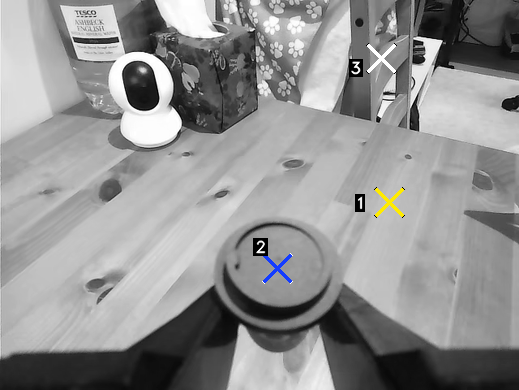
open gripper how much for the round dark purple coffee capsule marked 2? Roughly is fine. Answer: The round dark purple coffee capsule marked 2: about 3 cm.
